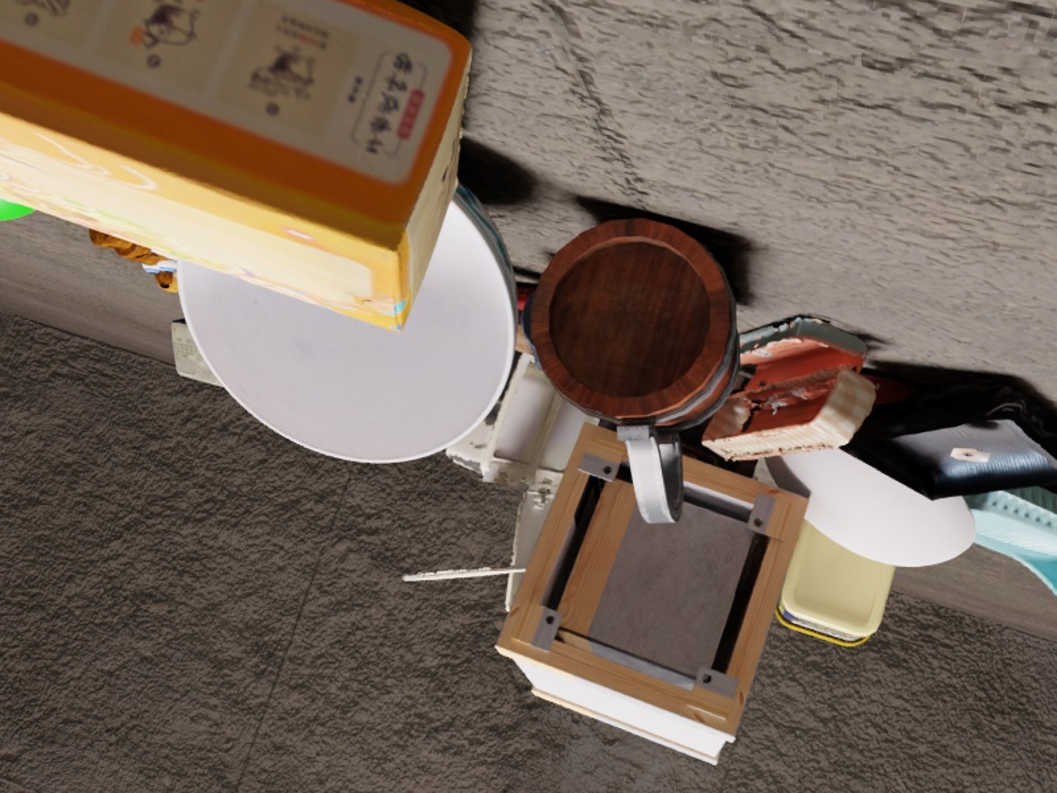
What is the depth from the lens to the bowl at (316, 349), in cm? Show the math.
Edge pixels: (204, 362), (513, 279)
Real size parallel to the image plane ≈ 13.7 cm
Size in the image = √((513 - 204)² + (362 - 279)²) = 320 px
Focal length ≈ 1210 px
Distance = focal length · real size / size in the image = 1210 · 13.7 / 320 = 51.8 cm
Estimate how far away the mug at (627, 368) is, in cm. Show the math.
Edge pixels: (646, 219), (646, 523)
Real size parallel to the image plane ≈ 13.0 cm
Size in the image = 523 - 219 = 304 px
Distance = focal length · real size / size in the image = 1210 · 13.0 / 304 = 51.7 cm
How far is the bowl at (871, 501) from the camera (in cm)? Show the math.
Edge pixels: (766, 460), (970, 545)
Real size parallel to the image plane ≈ 13.4 cm
Size in the image = √((970 - 766)² + (545 - 460)²) = 221 px
Distance = focal length · real size / size in the image = 1210 · 13.4 / 221 = 73.4 cm
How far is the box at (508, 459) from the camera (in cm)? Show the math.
Edge pixels: (526, 348), (427, 582)
Real size parallel to the image plane ≈ 17.0 cm
Size in the image = √((526 - 427)² + (582 - 348)²) = 254 px
Distance = focal length · real size / size in the image = 1210 · 17.0 / 254 = 81.0 cm
